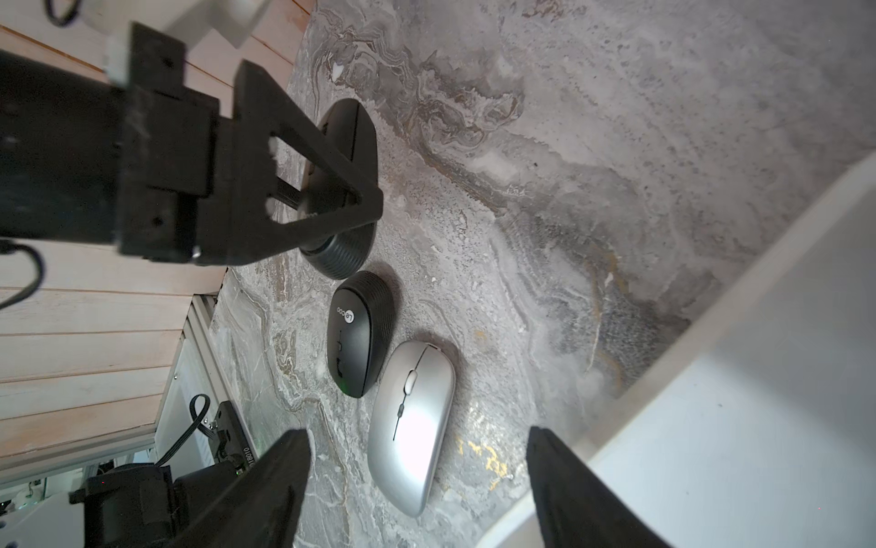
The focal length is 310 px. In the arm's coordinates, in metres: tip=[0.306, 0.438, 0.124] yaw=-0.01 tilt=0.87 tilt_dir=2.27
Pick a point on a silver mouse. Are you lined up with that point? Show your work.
Silver mouse: pixel (412, 427)
Where the gripper would land if lowered vertically: (534, 387)
Offset right in the picture ≈ -0.072 m
Offset up in the picture ≈ -0.028 m
Picture right, in the arm's axes = (cos(yaw), sin(yaw)) = (cos(-0.01), sin(-0.01)) = (1.000, -0.010)
Picture up, in the arm's axes = (-sin(yaw), cos(yaw)) = (0.010, 1.000)
Move = offset right * picture right + offset up * picture up = -0.072 * (1.000, -0.010) + (-0.028) * (0.010, 1.000) = (-0.072, -0.027) m
Goal = tip + move = (0.306, 0.438) + (-0.072, -0.027) = (0.234, 0.411) m
Distance to move = sqrt((-0.072)^2 + (-0.027)^2) = 0.077 m
Lined up (within 0.02 m)? 0.077 >= 0.02, so no
